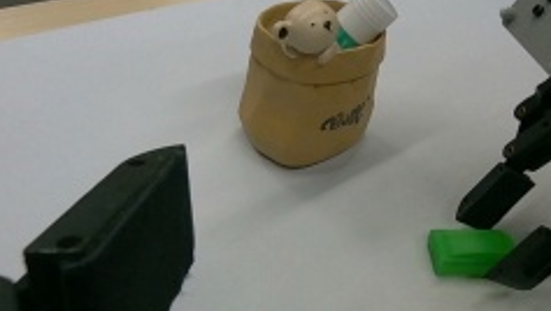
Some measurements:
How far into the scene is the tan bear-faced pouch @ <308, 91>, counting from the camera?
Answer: 27.0 centimetres
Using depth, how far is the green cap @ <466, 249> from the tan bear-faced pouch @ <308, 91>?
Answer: 11.6 centimetres
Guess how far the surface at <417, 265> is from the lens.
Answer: 25.4 centimetres
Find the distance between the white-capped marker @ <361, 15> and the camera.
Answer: 27.7 centimetres
